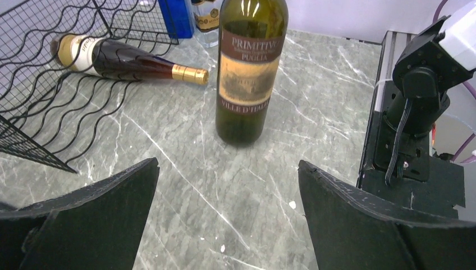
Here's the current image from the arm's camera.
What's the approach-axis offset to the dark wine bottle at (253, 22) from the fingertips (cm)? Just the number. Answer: 15.2
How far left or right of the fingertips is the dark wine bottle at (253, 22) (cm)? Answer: right 2.0
